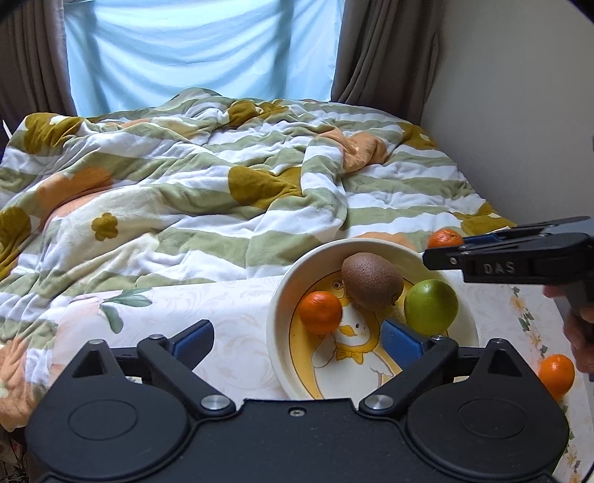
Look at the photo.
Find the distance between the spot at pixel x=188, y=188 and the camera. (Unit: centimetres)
It's about 56.5 cm away.
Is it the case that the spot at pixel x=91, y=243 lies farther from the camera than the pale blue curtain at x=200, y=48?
nope
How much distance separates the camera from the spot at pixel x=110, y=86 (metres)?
About 0.892 m.
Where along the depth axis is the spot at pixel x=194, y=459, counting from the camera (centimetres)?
I'd estimate 4.2 cm.
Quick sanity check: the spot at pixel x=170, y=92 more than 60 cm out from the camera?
yep
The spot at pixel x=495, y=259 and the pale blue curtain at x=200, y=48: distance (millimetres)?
roughly 1337 mm
